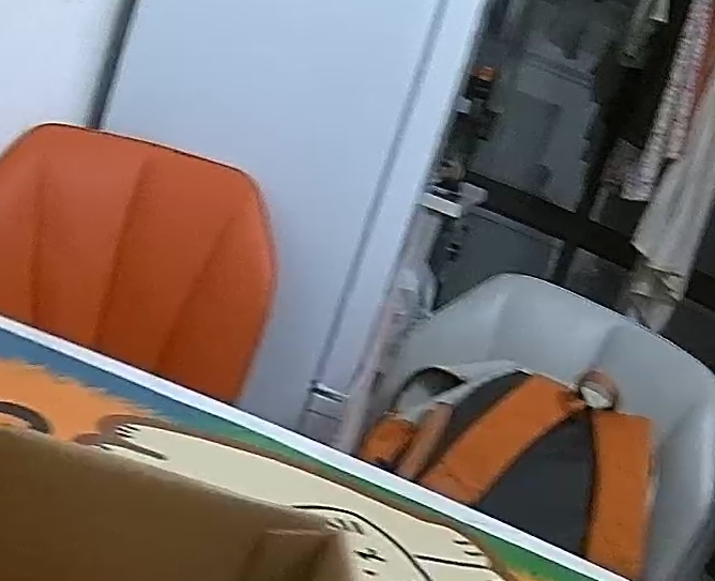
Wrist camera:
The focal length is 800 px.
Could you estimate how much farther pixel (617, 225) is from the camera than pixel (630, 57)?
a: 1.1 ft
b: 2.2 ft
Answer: b
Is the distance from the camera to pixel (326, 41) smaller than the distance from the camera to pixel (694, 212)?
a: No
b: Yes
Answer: b
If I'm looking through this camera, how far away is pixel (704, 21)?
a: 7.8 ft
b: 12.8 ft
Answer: a
